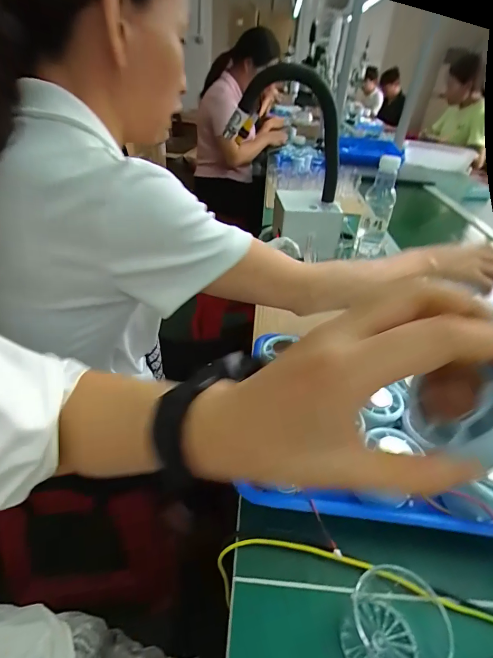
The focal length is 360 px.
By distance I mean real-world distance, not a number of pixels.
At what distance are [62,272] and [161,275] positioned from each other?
9.7cm

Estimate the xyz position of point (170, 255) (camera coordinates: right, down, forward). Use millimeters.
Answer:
(-76, -73, 358)

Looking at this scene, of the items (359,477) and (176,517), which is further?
(176,517)

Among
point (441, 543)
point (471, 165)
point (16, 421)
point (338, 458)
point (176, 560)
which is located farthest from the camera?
point (471, 165)

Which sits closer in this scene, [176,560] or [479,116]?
[176,560]

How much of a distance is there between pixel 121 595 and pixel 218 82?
1719 mm

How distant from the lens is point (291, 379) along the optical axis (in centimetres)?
15.5

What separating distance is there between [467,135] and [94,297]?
241.9 cm

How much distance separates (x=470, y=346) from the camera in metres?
0.131

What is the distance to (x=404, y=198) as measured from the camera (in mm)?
1476

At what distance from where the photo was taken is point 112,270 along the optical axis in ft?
1.172

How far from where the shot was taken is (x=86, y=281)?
0.364 metres

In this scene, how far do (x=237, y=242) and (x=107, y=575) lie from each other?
0.811 metres

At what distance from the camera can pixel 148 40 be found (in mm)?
381

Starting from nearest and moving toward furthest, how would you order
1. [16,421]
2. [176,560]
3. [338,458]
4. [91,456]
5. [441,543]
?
1. [338,458]
2. [16,421]
3. [91,456]
4. [441,543]
5. [176,560]

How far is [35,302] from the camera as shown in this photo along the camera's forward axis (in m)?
0.372

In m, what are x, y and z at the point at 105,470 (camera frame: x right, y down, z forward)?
(-0.111, 0.112, 0.283)

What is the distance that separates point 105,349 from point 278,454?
0.354 m

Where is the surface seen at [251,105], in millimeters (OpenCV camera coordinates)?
(9, -415, 663)

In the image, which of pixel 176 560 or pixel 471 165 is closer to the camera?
pixel 176 560

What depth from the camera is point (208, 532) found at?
0.869 m

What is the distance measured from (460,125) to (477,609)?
7.932ft

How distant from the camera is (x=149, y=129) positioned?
469 millimetres
